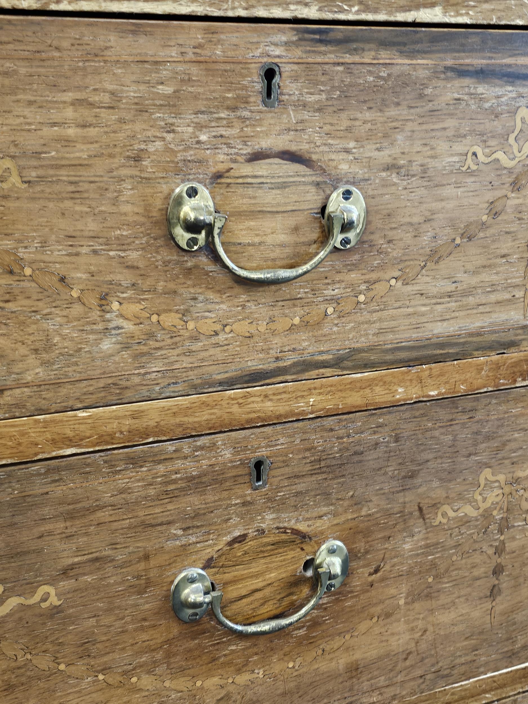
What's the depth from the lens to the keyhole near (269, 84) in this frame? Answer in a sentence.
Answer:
I'd say 19.9 in.
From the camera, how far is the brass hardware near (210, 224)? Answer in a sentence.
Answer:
I'd say 19.7 in.
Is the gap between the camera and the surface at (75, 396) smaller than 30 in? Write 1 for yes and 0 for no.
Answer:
1
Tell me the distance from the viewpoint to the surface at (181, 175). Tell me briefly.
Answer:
Looks like 19.7 in.
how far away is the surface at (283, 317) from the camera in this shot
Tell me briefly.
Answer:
About 21.4 in.
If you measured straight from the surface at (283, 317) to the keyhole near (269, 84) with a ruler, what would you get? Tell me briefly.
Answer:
Estimated: 5.4 in.
